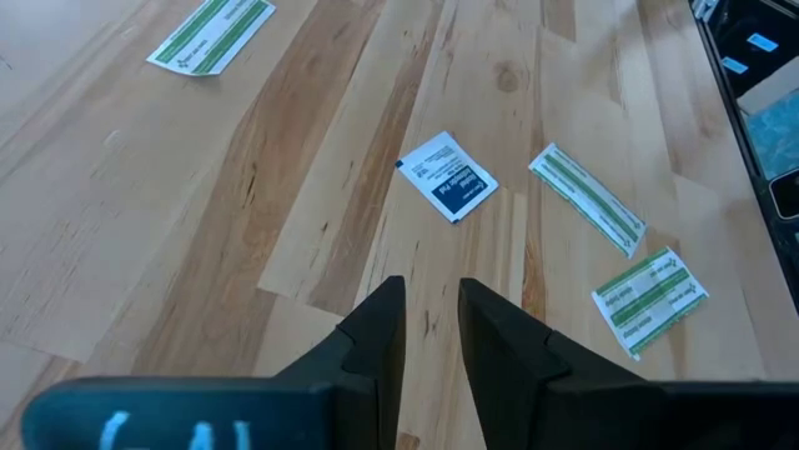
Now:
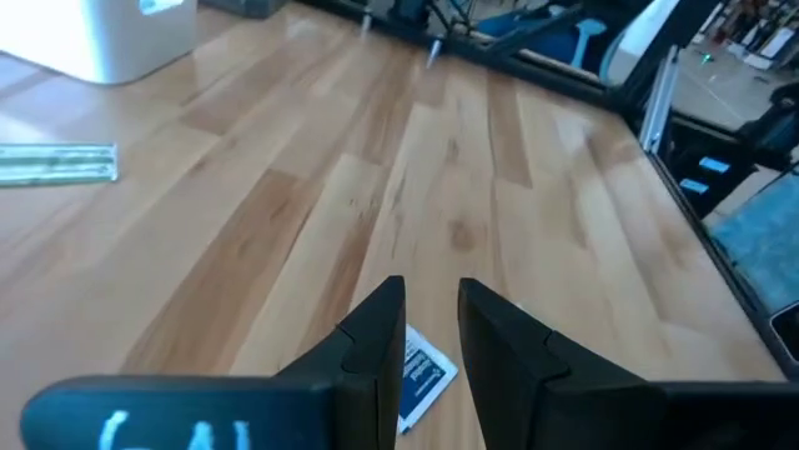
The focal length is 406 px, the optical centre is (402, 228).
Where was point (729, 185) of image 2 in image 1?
[773, 65]
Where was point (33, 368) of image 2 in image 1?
[158, 140]
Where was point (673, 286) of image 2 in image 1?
[692, 149]
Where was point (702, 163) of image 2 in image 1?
[750, 40]
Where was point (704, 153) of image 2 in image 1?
[756, 28]
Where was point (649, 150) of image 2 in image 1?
[701, 18]
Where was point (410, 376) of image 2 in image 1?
[459, 186]
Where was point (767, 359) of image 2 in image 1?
[756, 216]
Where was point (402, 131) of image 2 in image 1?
out of view
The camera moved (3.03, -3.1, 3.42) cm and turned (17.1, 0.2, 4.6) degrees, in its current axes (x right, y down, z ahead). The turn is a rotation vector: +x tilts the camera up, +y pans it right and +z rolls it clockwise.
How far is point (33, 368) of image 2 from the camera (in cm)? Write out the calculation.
Match in image 1: (158, 140)
Lens distortion: small
Corrected for the turn = (158, 140) rotated by (-17.1, -0.2, -4.6) degrees = (158, 282)
Disparity in x = 158 - 33 = 125 px
Pixels from centre = 158 - 402 = -244 px
Depth = (focal length × move right - pixels from centre × move ahead) / disparity = (406 × 3.03 - (-244) × 3.42) / 125 = (1230.18 - (-834.48)) / 125 = 2064.66 / 125 = 16.5 cm
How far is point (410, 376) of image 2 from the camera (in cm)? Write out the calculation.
Match in image 1: (459, 186)
Lens distortion: small
Corrected for the turn = (459, 186) rotated by (-17.1, -0.2, -4.6) degrees = (460, 304)
Disparity in y = 304 - 376 = -72 px
Pixels from centre = 304 - 228 = 76 px
Depth = (focal length × move down - pixels from centre × move ahead) / disparity = (406 × (-3.1) - 76 × 3.42) / (-72) = (-1258.6 - 259.92) / (-72) = -1518.52 / (-72) = 21.1 cm
